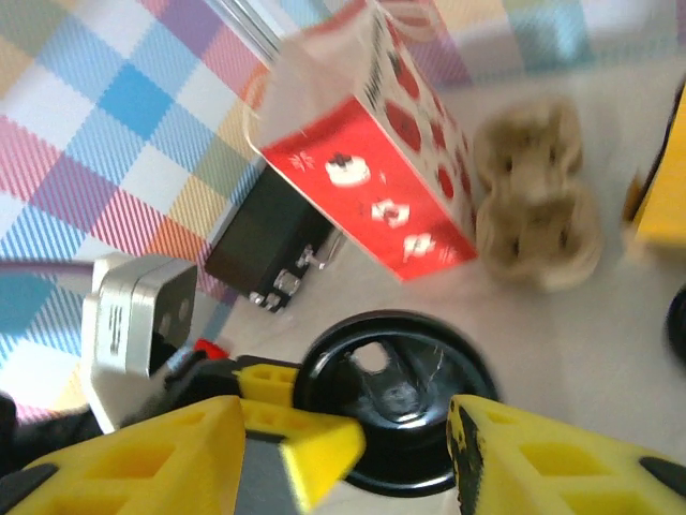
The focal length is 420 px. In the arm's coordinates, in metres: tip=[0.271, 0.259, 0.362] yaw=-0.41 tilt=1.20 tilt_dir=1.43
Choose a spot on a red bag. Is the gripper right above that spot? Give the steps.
Red bag: at (375, 182)
Going straight down, the gripper lands: below the picture
Error right in the picture ≈ -0.076 m
Error up in the picture ≈ 0.275 m
Picture right, in the arm's axes = (cos(yaw), sin(yaw)) = (cos(-0.41), sin(-0.41)) = (0.917, -0.399)
Picture up, in the arm's axes = (-sin(yaw), cos(yaw)) = (0.399, 0.917)
Move = error right × picture right + error up × picture up = -0.076 × (0.917, -0.399) + 0.275 × (0.399, 0.917) = (0.040, 0.282) m
Target = tip + move = (0.271, 0.259) + (0.040, 0.282) = (0.311, 0.541) m
Length of the move = √(0.040² + 0.282²) = 0.285 m
Lined up (within 0.02 m)? 0.285 ≥ 0.02, so no
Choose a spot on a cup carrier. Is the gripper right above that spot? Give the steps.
Cup carrier: at (536, 215)
Going straight down, the gripper lands: below the picture
Error right in the picture ≈ 0.040 m
Error up in the picture ≈ 0.271 m
Picture right, in the arm's axes = (cos(yaw), sin(yaw)) = (cos(-0.41), sin(-0.41)) = (0.917, -0.399)
Picture up, in the arm's axes = (-sin(yaw), cos(yaw)) = (0.399, 0.917)
Move = error right × picture right + error up × picture up = 0.040 × (0.917, -0.399) + 0.271 × (0.399, 0.917) = (0.145, 0.233) m
Target = tip + move = (0.271, 0.259) + (0.145, 0.233) = (0.416, 0.492) m
Length of the move = √(0.145² + 0.233²) = 0.274 m
Lined up (within 0.02 m)? 0.274 ≥ 0.02, so no
